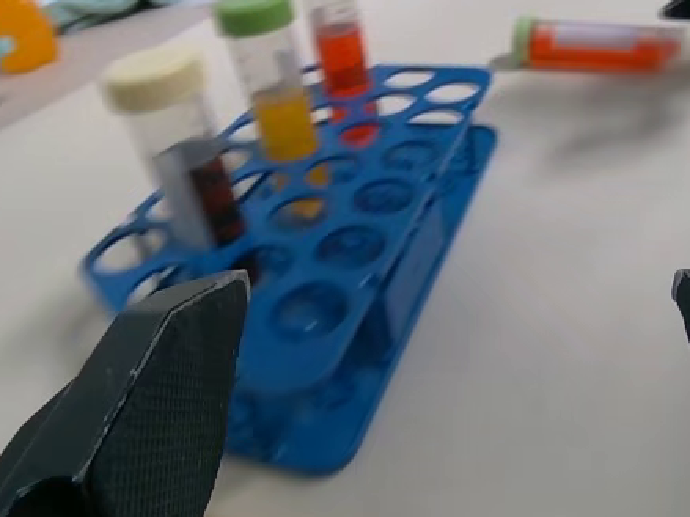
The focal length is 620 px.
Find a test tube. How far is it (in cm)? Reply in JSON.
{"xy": [154, 87], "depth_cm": 20.3}
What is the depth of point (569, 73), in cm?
43.2
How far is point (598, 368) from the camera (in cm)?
22.5
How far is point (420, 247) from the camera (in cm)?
25.4
